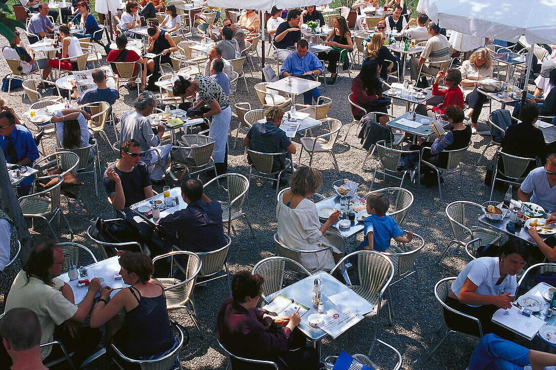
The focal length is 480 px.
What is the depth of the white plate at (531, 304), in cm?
418.8
